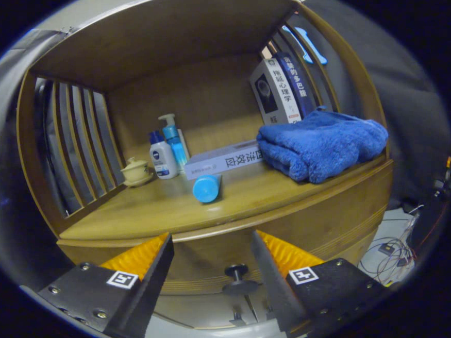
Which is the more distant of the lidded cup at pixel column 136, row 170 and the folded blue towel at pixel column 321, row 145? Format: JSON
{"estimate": "lidded cup"}
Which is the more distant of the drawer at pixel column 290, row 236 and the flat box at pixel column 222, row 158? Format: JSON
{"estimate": "flat box"}
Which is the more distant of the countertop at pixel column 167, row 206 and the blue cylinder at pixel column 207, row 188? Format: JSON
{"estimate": "countertop"}
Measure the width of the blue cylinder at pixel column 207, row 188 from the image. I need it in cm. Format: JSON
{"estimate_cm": 3.1}
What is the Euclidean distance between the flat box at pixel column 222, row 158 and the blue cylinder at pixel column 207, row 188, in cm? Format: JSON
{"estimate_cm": 14.7}
